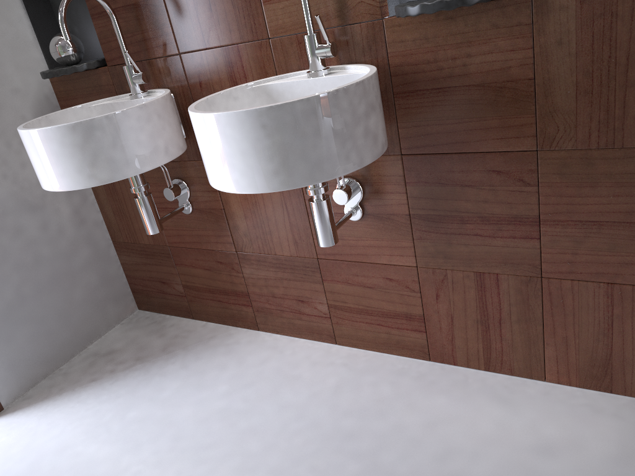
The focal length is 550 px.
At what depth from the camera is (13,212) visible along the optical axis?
1.81 meters

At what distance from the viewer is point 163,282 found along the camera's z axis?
6.89 ft

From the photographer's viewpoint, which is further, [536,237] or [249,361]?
[249,361]

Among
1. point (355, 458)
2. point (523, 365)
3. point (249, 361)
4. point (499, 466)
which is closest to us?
point (499, 466)

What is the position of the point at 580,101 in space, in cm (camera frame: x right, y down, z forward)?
(53, -27, 111)

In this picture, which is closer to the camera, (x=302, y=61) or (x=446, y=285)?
(x=302, y=61)

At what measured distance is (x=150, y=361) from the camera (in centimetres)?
191

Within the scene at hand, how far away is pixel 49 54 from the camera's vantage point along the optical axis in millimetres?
1890

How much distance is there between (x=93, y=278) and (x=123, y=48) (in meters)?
0.91

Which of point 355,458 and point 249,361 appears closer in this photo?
point 355,458

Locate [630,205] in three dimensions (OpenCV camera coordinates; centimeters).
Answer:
(65, -7, 115)

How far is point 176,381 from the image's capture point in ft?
5.81

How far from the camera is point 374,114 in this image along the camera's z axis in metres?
1.12

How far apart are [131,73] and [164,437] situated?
1.05 m

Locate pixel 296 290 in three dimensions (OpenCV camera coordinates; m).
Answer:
(-0.07, 0.17, 1.76)

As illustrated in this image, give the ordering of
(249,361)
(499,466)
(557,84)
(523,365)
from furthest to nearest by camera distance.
(249,361), (523,365), (499,466), (557,84)

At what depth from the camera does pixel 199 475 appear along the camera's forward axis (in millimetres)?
1389

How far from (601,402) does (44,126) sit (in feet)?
5.49

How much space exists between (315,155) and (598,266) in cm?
70

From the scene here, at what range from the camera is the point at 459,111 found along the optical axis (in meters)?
1.24

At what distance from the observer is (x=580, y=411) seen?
4.38 feet

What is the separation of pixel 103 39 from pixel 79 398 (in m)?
1.14

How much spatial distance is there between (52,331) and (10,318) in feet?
0.54
